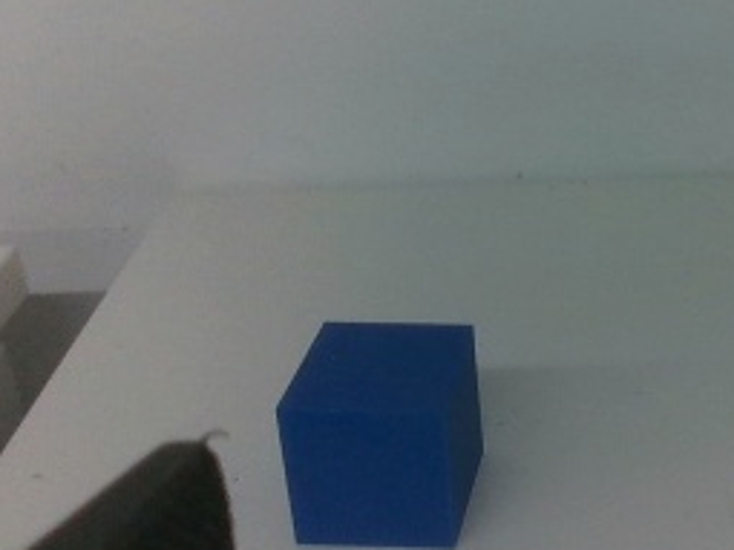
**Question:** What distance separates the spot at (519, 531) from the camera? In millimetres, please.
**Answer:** 417 mm

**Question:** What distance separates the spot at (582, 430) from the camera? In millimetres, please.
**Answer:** 457 mm

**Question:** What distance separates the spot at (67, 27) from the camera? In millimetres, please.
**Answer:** 640 mm

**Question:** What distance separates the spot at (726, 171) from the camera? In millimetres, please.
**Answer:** 620 mm

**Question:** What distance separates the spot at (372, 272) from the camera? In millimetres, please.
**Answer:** 581 mm

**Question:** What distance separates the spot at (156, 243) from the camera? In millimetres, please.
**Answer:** 635 mm

